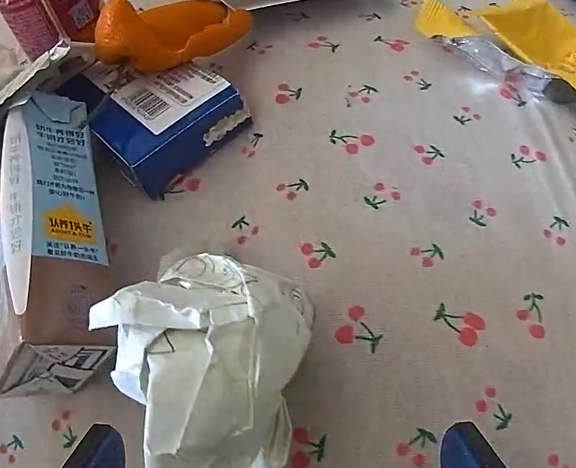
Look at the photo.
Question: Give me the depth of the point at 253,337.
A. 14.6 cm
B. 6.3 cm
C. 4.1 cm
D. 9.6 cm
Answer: D.

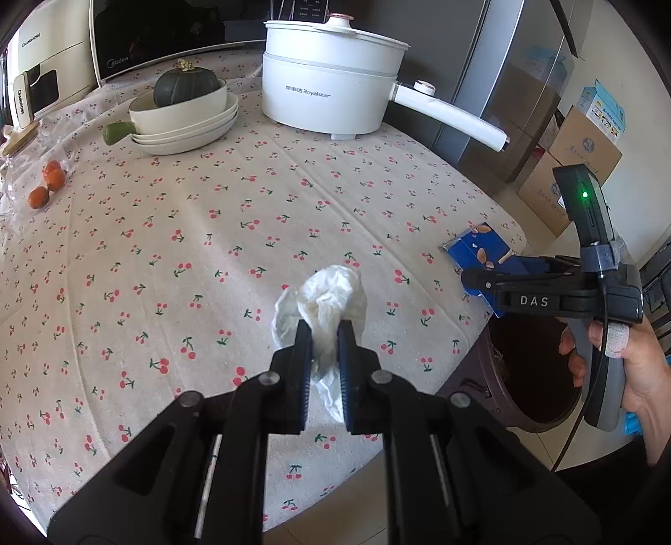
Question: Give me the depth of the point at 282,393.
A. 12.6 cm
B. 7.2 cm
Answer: B.

